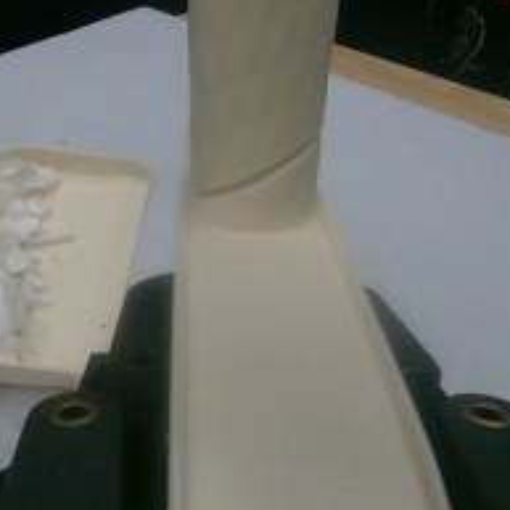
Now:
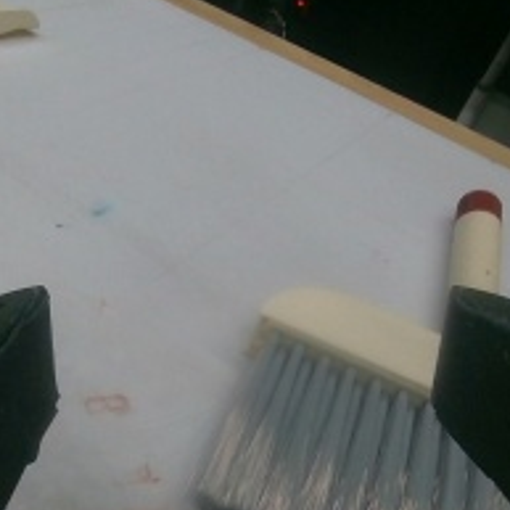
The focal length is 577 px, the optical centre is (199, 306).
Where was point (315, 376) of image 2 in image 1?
out of view
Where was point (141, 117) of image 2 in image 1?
[360, 257]
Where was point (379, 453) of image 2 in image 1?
out of view
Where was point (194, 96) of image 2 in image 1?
[414, 216]
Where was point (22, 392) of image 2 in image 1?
on the gripper
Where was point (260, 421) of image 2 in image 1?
out of view
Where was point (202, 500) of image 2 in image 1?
out of view
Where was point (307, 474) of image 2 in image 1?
out of view
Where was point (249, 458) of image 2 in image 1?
out of view
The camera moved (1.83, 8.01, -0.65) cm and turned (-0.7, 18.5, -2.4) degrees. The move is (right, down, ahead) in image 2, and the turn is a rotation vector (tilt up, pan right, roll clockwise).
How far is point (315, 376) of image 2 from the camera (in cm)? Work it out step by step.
In image 1: out of view, so can't triangulate
Depth ≈ 19.7 cm
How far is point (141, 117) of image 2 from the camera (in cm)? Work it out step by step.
In image 1: (360, 257)
Lens distortion: small
Corrected for the turn = (360, 257) rotated by (0.7, -18.5, 2.4) degrees = (172, 254)
Shift in y = 254 - 117 = 137 px
Pixels from centre = 254 - 306 = -52 px
Depth = (focal length * move down - pixels from centre * move ahead) / shift = (577 * 8.01 - (-52) * (-0.65)) / 137 = (4621.77 - 33.8) / 137 = 4587.97 / 137 = 33.5 cm
